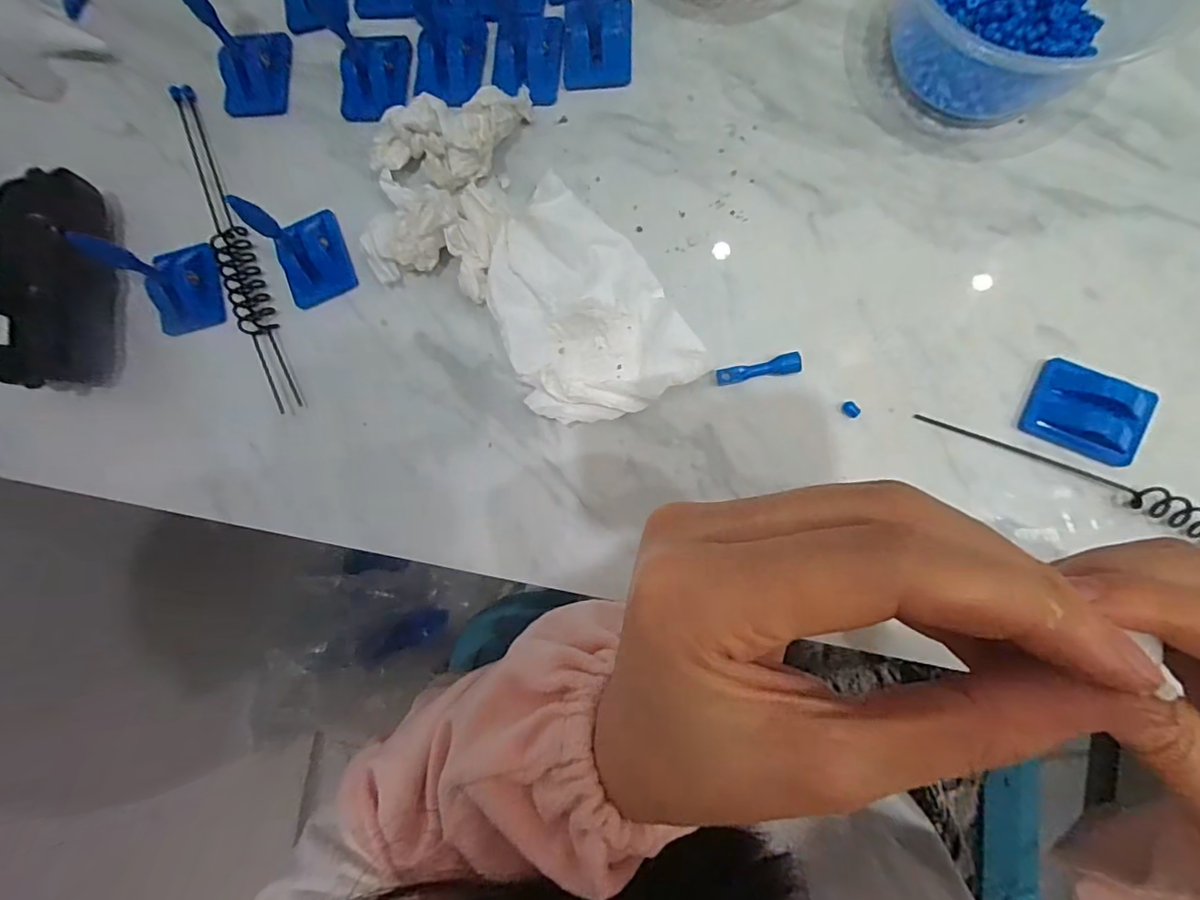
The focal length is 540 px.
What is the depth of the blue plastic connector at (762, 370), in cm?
24.8
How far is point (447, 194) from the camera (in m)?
0.245
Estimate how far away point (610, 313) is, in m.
0.243
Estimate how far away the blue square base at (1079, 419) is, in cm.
23.0
